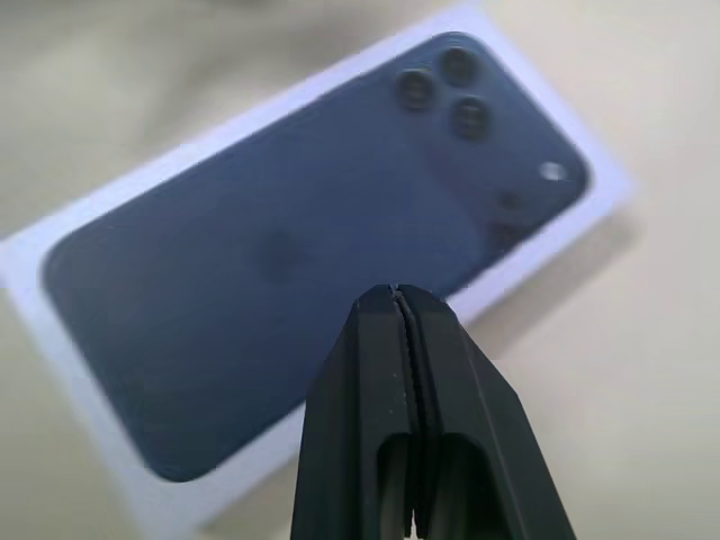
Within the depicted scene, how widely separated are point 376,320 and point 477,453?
0.089ft

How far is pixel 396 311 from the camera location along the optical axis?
0.079 metres

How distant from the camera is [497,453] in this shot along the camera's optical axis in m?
0.057

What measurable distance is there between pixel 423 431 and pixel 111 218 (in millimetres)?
107

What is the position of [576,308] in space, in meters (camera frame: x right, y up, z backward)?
(0.078, -0.014, -0.155)

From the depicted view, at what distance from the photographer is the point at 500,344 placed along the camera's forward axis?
148mm

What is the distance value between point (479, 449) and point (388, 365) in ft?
0.057

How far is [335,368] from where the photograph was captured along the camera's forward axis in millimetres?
71

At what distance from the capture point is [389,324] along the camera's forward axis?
0.075 m

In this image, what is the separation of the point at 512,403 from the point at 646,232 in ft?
0.440

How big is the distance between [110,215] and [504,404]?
0.115 meters

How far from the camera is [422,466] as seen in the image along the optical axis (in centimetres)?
6.1

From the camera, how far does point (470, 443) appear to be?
0.188 ft

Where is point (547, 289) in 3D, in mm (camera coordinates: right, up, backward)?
(68, -7, -155)

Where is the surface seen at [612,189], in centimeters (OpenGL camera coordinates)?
(9.6, 3.0, -16.3)

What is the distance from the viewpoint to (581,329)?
0.153 m

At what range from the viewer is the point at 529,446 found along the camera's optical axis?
6.0cm

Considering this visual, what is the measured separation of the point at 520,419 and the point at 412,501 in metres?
0.019
